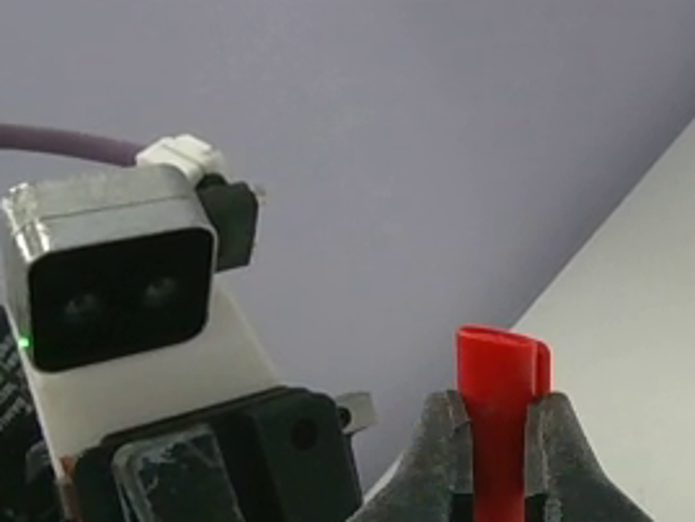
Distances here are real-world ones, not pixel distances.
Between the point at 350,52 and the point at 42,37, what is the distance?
0.22m

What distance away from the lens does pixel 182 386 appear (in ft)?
0.85

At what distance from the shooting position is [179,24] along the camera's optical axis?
76.9 centimetres

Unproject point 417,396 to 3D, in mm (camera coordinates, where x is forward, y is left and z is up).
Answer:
(837, -59, -112)

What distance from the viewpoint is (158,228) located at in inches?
9.20

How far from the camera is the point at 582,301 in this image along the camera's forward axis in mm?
745

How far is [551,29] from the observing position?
0.81 metres

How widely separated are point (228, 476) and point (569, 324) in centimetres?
52.8

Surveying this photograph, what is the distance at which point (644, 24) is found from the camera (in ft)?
2.70

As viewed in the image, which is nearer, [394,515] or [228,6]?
[394,515]

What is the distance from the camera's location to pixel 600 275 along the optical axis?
749mm

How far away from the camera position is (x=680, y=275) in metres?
0.65

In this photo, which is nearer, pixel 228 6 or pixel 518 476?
pixel 518 476

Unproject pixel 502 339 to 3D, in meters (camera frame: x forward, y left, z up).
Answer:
(0.139, -0.022, -0.011)

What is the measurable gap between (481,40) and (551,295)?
0.21 metres

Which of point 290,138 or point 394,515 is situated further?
point 290,138

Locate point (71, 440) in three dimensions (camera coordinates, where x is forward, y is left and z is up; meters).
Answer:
(0.249, 0.064, -0.042)

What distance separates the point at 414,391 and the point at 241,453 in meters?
0.60

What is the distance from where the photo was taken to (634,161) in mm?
837

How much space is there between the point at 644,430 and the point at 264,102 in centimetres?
38.7

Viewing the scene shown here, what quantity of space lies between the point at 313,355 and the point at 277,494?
57.9 cm

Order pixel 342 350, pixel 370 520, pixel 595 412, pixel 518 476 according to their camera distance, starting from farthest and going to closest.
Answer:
pixel 342 350 → pixel 595 412 → pixel 518 476 → pixel 370 520

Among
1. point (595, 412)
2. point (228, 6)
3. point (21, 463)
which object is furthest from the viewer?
point (228, 6)
